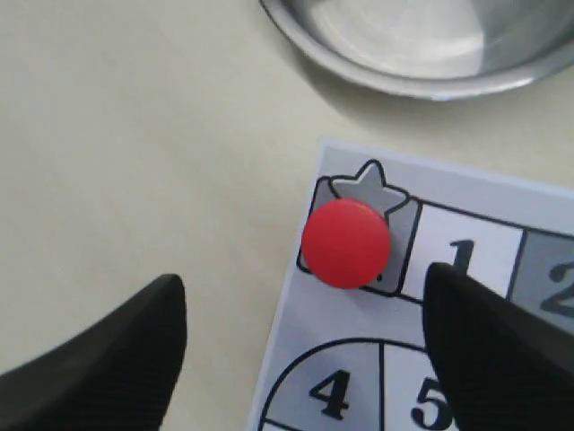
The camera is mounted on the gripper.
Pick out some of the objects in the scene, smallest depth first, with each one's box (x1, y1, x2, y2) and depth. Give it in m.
- red round token: [301, 198, 391, 289], 0.166 m
- metal bowl: [261, 0, 574, 100], 0.217 m
- number board: [247, 142, 574, 431], 0.219 m

